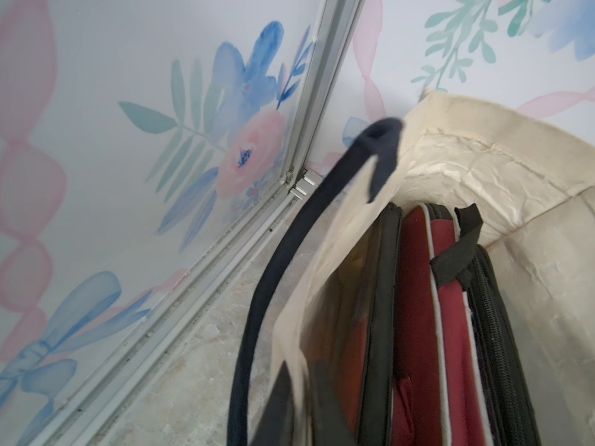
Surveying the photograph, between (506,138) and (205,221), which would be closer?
(506,138)

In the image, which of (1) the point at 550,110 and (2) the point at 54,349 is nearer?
(2) the point at 54,349

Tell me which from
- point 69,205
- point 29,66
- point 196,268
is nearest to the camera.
point 29,66

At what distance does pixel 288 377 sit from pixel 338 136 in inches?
14.76

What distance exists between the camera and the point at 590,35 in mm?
213

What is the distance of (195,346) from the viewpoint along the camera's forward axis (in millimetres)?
277

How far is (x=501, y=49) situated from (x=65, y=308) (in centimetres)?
44.0

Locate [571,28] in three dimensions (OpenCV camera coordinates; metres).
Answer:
(0.241, -0.160, 0.215)

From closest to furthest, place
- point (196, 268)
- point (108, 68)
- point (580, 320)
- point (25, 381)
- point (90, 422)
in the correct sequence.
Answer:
point (108, 68), point (580, 320), point (25, 381), point (90, 422), point (196, 268)

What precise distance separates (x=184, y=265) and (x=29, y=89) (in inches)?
10.23

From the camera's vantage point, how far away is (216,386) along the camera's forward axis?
0.263 m

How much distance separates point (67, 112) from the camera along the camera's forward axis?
0.400ft

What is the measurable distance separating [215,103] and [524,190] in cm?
24.5

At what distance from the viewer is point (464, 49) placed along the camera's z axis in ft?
0.853

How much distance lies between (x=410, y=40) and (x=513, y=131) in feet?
0.620

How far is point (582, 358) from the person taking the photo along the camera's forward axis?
0.553 ft

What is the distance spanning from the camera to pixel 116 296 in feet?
0.787

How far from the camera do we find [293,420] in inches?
2.61

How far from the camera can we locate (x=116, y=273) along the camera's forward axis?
222mm

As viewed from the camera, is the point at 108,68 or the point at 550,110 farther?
the point at 550,110

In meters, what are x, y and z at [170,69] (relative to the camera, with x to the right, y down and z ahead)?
(-0.078, -0.088, 0.158)

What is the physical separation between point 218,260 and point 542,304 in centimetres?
35.9

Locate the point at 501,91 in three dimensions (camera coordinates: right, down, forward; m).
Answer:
(0.219, -0.132, 0.264)
